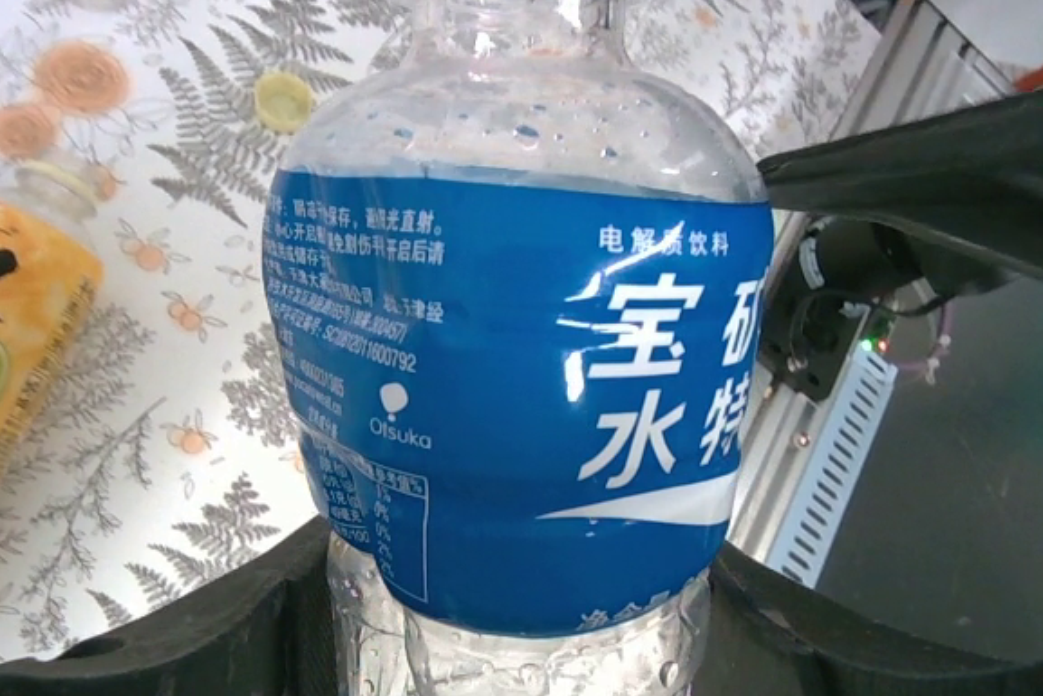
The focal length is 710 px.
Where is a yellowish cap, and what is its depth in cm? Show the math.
Position in the image: (282, 94)
Endpoints: (255, 103), (311, 103)
Size in pixels = 311 - 255 = 56 px
True size ~ 3.0 cm
Depth = focal length * true size / size in pixels = 710 * 3.0 / 56 = 38.0 cm
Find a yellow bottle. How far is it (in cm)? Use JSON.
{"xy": [17, 266], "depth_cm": 27.3}
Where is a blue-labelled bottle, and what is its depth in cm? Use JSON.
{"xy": [519, 234], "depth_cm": 6.3}
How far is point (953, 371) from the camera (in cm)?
53.7
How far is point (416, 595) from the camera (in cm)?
8.2
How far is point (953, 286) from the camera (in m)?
0.410
